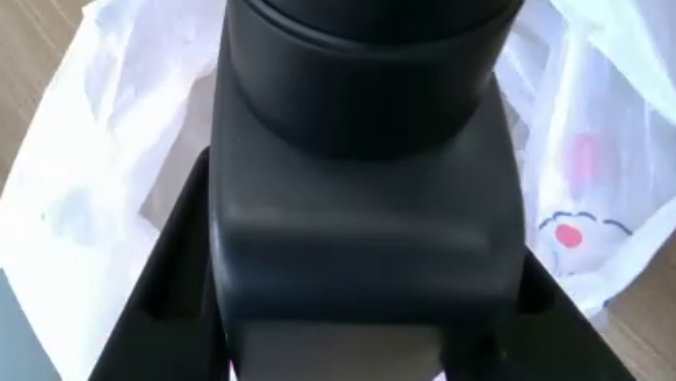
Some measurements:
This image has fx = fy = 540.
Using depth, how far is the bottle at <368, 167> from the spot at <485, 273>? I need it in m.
0.020 m
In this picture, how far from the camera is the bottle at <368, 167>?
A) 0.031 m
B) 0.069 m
B
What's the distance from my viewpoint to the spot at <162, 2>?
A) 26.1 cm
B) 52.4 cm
A
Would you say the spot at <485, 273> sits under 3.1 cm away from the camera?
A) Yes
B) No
B
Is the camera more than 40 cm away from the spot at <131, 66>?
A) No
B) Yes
A
